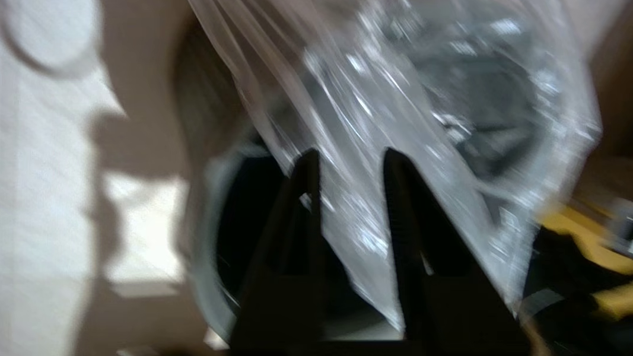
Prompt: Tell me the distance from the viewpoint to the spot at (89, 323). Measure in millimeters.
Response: Approximately 514 mm

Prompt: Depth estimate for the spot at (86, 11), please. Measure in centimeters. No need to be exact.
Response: Approximately 35 cm

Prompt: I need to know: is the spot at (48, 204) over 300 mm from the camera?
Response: Yes

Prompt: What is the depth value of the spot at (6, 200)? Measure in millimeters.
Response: Approximately 397 mm

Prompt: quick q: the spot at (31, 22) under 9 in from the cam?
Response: No

